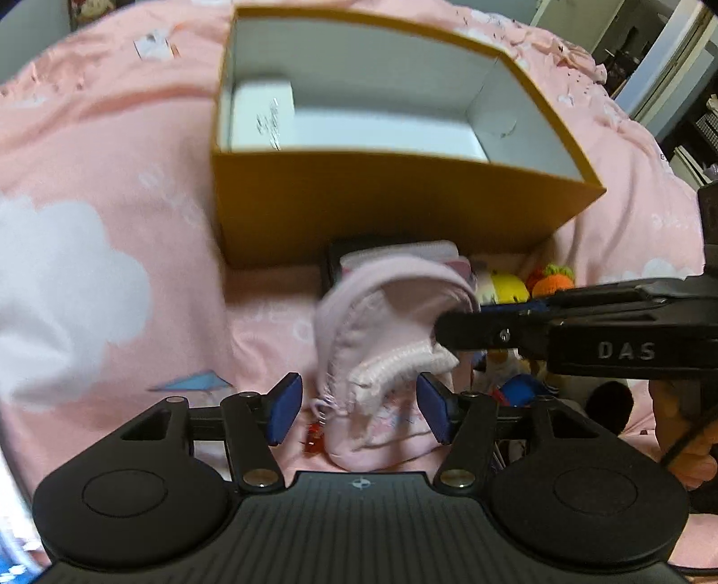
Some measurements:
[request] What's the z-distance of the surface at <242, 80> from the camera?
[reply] approx. 10.6 inches
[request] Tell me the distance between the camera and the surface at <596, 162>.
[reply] approx. 11.1 inches
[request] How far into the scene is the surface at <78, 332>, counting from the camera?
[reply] approx. 3.7 inches
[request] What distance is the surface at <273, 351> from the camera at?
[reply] approx. 7.5 inches
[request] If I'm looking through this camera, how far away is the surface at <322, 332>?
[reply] approx. 5.8 inches
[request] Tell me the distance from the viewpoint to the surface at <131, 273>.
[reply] approx. 4.8 inches
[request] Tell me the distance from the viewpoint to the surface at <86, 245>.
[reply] approx. 4.3 inches
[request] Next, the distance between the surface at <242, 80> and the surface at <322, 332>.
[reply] approx. 11.1 inches
